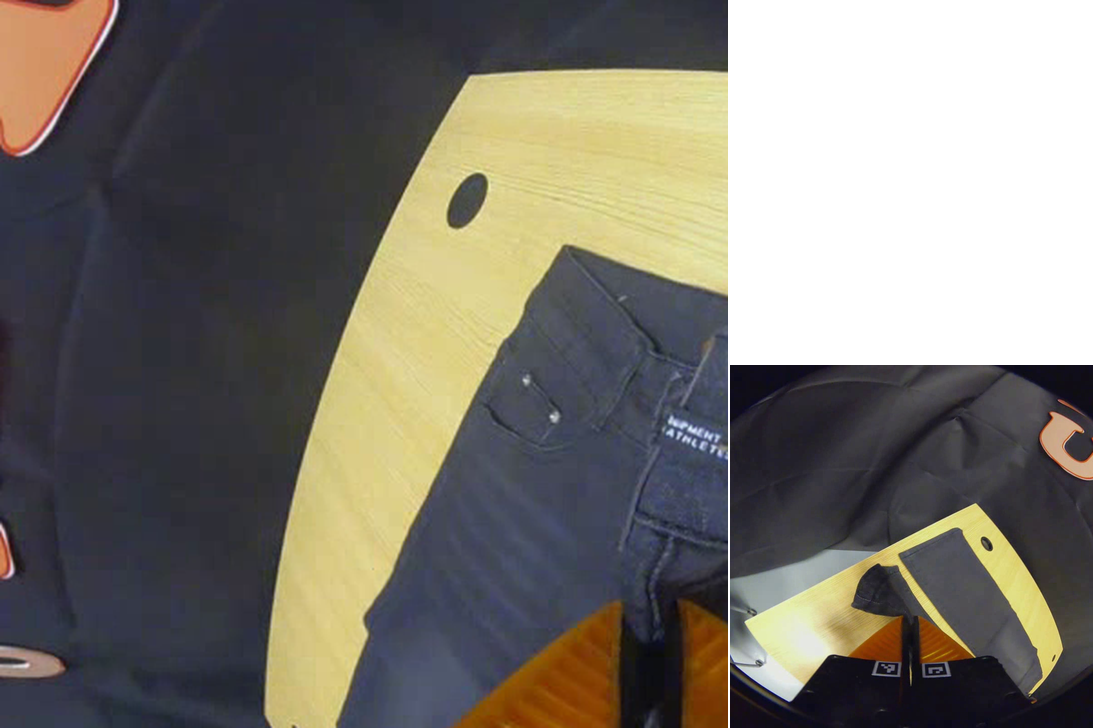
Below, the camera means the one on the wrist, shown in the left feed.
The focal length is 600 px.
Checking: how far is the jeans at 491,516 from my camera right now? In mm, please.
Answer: Close to 357 mm.
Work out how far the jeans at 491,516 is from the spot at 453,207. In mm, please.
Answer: About 289 mm apart.
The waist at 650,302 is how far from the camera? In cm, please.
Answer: It's about 27.3 cm away.
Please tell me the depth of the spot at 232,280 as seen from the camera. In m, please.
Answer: The spot at 232,280 sits about 0.540 m away.
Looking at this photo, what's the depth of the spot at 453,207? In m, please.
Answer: I'd say 0.479 m.
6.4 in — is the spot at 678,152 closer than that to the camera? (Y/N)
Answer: N.
